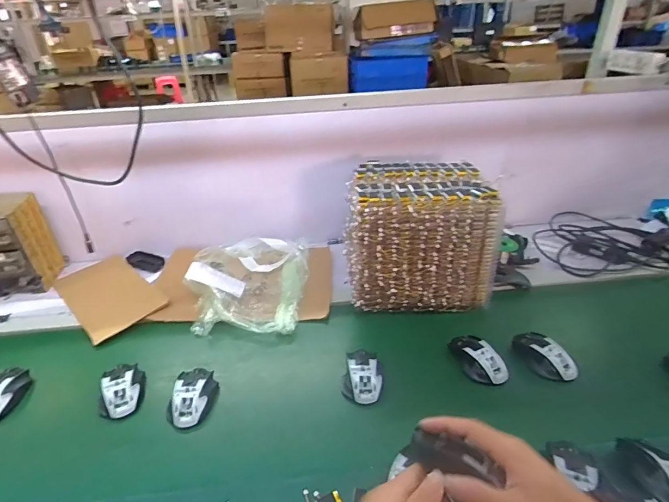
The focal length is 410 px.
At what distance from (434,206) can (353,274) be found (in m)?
0.221

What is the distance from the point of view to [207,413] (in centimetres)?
70.2

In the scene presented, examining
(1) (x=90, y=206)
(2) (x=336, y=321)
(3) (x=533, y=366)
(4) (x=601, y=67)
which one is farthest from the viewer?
(4) (x=601, y=67)

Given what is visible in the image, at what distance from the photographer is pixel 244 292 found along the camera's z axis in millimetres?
958

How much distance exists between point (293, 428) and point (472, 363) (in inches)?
13.47

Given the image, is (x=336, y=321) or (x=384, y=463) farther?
(x=336, y=321)

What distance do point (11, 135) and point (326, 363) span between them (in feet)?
2.225

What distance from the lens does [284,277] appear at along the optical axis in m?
1.013

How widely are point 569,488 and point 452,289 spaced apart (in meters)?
0.552

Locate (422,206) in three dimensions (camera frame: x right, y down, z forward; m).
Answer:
(0.173, -0.088, 0.816)

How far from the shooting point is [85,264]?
1.106m

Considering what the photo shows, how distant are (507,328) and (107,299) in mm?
955

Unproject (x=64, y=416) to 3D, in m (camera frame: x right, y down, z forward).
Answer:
(-0.471, 0.289, 0.694)

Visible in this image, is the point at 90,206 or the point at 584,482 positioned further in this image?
the point at 90,206

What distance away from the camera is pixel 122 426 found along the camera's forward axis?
2.222 feet

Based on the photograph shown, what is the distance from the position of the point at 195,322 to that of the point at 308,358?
27.5cm

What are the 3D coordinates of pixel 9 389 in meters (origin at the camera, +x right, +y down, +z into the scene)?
(-0.591, 0.252, 0.720)

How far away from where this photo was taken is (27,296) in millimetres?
994

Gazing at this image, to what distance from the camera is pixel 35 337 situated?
0.867 meters

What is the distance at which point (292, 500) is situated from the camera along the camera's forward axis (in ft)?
1.852

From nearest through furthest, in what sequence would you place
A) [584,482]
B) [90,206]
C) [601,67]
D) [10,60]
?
[584,482], [10,60], [90,206], [601,67]

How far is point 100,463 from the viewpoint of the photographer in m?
0.620

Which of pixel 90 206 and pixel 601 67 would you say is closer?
pixel 90 206
